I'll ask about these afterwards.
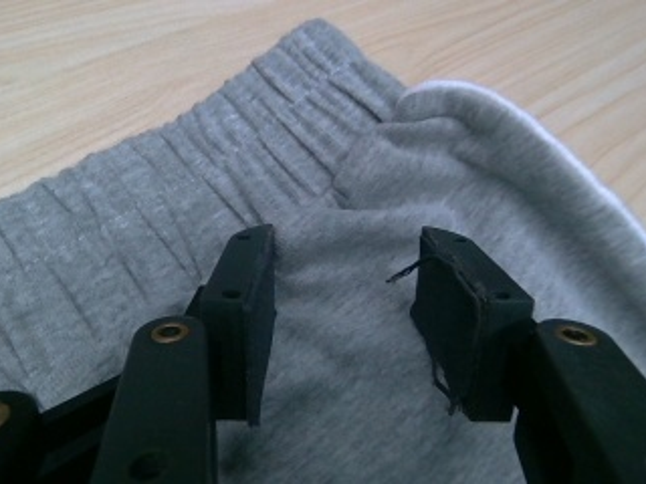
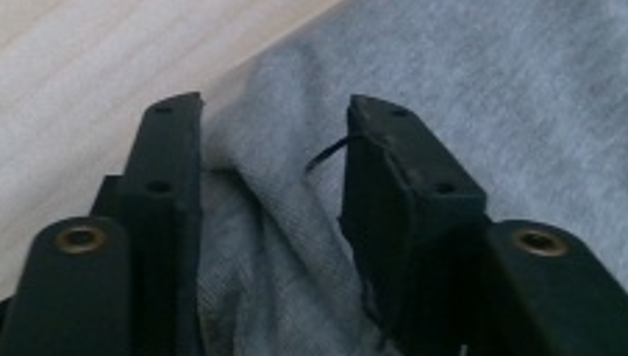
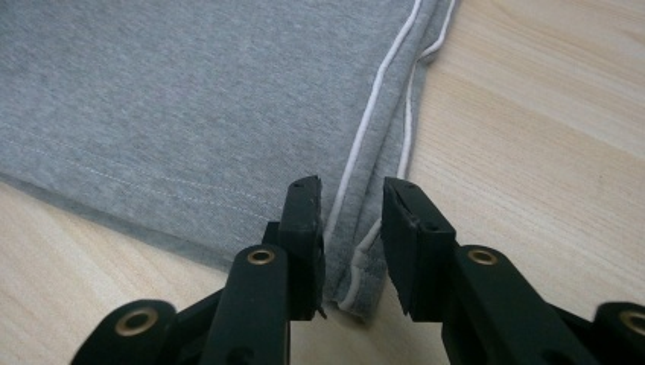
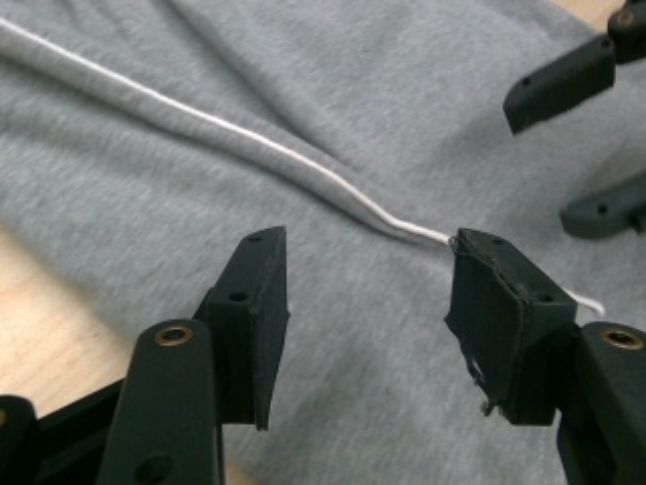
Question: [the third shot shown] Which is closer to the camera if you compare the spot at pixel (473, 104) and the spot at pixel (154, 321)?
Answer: spot at pixel (154, 321)

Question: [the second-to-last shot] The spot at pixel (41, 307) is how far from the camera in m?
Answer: 0.112

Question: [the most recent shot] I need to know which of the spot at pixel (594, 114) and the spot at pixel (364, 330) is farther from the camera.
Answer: spot at pixel (594, 114)

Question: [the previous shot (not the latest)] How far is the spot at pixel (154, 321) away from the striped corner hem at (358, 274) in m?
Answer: 0.055

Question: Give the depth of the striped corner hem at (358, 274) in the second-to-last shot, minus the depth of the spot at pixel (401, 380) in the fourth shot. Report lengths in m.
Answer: -0.038

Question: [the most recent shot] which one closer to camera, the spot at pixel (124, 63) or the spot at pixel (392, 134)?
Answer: spot at pixel (124, 63)

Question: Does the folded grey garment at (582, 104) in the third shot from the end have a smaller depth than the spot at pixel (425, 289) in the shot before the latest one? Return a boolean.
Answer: False

